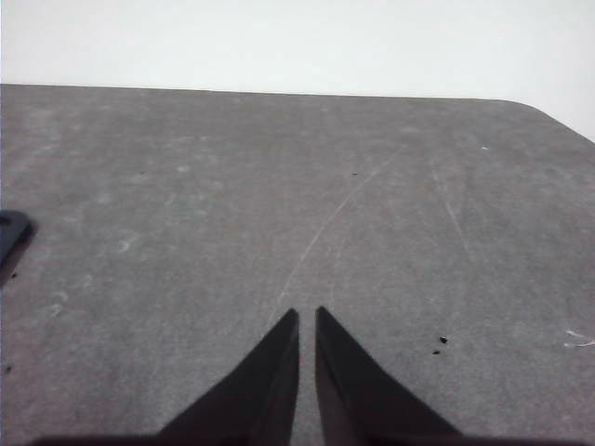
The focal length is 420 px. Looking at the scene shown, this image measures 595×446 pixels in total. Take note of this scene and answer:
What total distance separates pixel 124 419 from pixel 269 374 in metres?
0.171

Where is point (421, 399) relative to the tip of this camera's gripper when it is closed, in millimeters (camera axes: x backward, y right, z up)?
(-114, 65, -71)

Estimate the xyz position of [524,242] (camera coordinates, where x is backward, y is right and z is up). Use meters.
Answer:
(-0.379, 0.198, -0.018)

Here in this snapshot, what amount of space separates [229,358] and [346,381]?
18.4 centimetres

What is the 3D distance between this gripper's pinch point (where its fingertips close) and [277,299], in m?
0.174

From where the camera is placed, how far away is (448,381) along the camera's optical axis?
0.249 m

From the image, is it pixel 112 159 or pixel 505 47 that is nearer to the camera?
pixel 112 159

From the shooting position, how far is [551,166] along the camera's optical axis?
0.525m

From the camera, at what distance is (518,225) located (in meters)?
0.402

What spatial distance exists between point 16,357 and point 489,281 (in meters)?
0.323

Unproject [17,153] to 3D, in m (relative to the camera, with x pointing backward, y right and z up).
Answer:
(-0.447, -0.306, 0.072)

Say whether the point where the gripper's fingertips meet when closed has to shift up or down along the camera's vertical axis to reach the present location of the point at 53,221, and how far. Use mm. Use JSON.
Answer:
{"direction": "up", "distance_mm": 30}

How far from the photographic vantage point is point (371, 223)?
0.386m

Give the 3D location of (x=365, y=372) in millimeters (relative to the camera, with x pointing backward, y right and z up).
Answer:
(-85, 12, -30)

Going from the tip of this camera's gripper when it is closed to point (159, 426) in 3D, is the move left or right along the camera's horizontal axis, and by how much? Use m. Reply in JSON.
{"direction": "left", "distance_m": 0.075}

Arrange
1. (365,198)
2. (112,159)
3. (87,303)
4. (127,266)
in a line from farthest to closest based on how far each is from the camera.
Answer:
(112,159), (365,198), (127,266), (87,303)

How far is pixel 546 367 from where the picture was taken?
0.860 ft

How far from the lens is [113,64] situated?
640 millimetres

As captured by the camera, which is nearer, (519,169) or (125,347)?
(125,347)

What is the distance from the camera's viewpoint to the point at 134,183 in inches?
16.33

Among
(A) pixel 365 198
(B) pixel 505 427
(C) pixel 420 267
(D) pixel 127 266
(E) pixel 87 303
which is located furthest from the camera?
(A) pixel 365 198

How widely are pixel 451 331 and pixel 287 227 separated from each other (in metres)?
0.159

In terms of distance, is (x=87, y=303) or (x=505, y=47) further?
(x=505, y=47)

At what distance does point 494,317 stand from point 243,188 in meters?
0.255

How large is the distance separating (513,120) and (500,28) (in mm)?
149

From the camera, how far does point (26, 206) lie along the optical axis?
366mm

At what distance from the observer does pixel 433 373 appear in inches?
9.94
